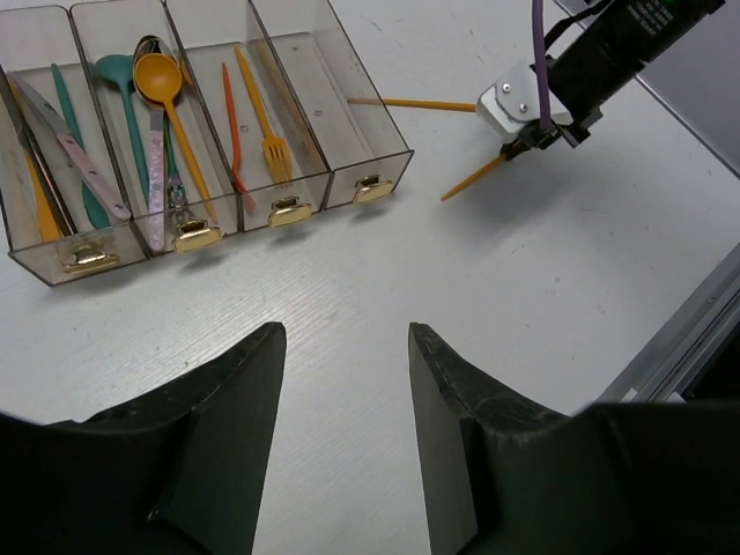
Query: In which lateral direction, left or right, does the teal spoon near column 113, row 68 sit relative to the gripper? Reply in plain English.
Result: Should be left.
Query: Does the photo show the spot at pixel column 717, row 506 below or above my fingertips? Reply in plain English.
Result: In the photo, the spot at pixel column 717, row 506 is below the fingertips.
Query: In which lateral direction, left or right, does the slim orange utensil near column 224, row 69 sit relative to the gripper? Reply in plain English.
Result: Should be left.
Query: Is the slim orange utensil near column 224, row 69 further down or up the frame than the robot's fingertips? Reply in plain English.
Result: In the frame, the slim orange utensil near column 224, row 69 appears further up.
